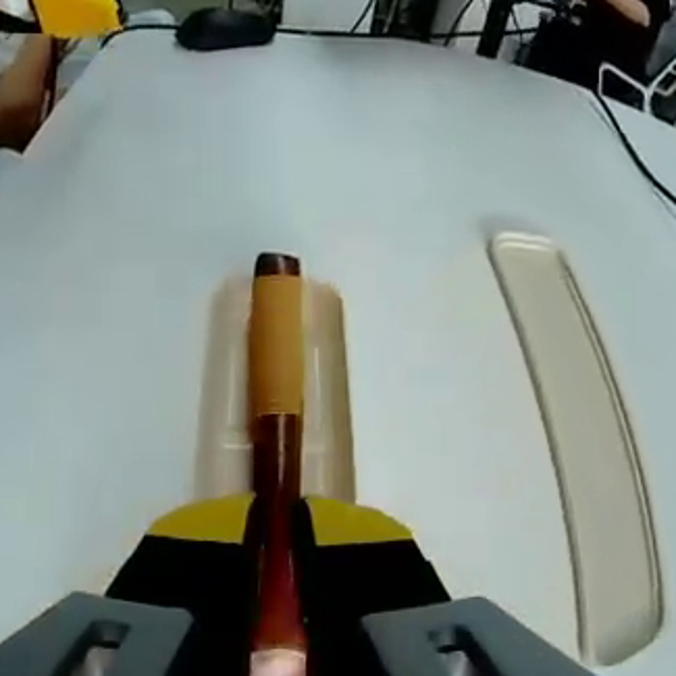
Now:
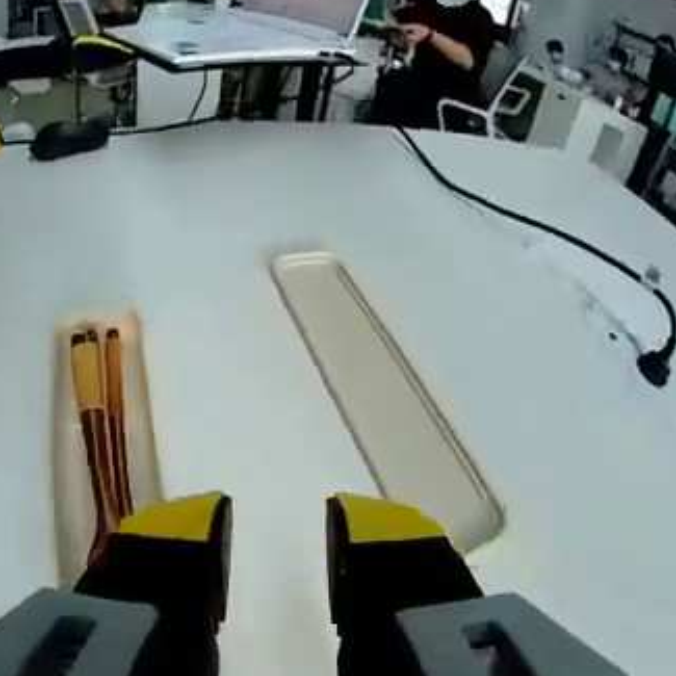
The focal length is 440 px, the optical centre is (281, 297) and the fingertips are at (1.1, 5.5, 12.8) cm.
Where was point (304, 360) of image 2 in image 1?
[519, 371]
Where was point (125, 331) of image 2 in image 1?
[315, 288]
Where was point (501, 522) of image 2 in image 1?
[659, 623]
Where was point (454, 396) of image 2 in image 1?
[656, 457]
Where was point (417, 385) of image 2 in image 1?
[625, 430]
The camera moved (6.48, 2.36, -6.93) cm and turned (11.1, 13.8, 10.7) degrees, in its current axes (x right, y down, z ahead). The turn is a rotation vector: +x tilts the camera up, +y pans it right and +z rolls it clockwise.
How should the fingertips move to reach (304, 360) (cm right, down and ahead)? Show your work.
Match in image 1: (519, 371)
Lens distortion: too large to triangulate
Depth by eye ≈ 26.4 cm
Right of the camera = (x − centre x) × depth ÷ focal length = (304 − 281) × 26.4 ÷ 440 = 1.4 cm
Down from the camera = (y − centre y) × depth ÷ focal length = (360 − 297) × 26.4 ÷ 440 = 3.8 cm
Offset = (right, down, depth) − fingertips = (1.4, 3.8, 26.4) − (1.1, 5.5, 12.8) = (0.3, -1.7, 13.6) cm
Between the fingers? no
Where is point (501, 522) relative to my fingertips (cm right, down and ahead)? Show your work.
Match in image 1: (659, 623)
Lens distortion: too large to triangulate
Depth by eye ≈ 18.5 cm
Right of the camera ≈ 11.3 cm
Down from the camera ≈ 11.7 cm
Offset = (right, down, depth) − fingertips = (11.3, 11.7, 18.5) − (1.1, 5.5, 12.8) = (10.2, 6.2, 5.7) cm
Between the fingers? no
